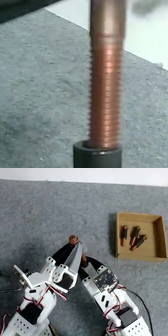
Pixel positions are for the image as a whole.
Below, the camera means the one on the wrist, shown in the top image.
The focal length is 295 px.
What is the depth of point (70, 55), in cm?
46.2
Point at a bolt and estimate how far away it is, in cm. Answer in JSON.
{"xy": [106, 81], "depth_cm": 11.1}
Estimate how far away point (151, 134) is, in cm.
34.6
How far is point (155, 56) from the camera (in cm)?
49.9
